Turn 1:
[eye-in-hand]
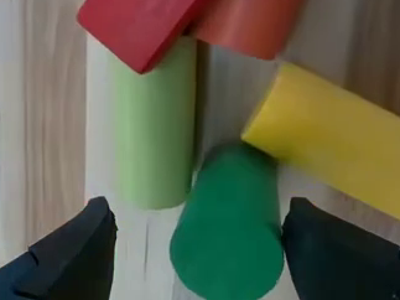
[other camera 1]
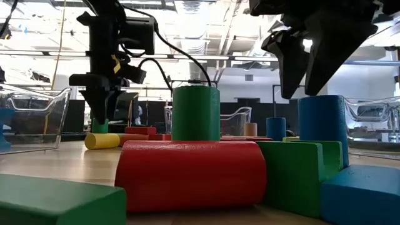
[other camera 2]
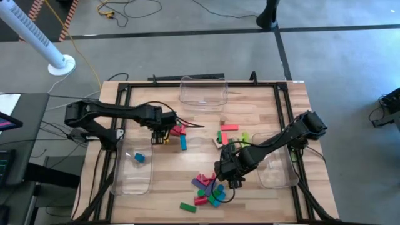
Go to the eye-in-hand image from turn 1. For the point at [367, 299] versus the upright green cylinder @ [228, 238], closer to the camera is the point at [367, 299].
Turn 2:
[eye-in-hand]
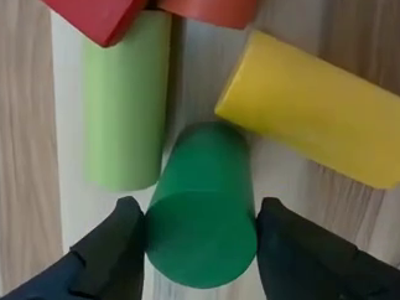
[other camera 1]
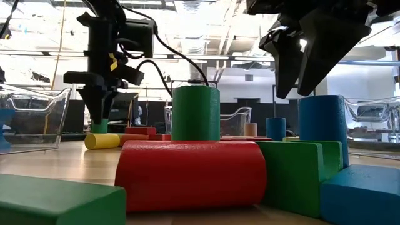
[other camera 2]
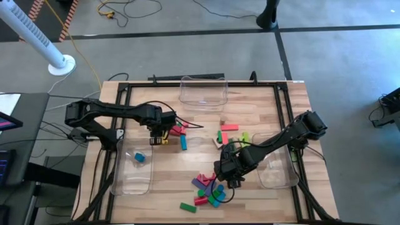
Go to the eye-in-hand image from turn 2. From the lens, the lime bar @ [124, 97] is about 12 cm away.
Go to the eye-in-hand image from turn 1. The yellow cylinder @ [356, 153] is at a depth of 12 cm.
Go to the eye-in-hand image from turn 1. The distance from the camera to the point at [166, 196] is 14 cm.
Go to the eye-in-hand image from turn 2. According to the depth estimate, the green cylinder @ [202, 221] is 10 cm from the camera.
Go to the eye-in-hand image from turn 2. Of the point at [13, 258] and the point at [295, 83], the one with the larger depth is the point at [13, 258].
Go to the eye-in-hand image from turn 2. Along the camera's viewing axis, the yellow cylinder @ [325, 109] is 12 cm out.
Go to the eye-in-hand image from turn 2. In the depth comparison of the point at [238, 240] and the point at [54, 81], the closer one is the point at [238, 240].
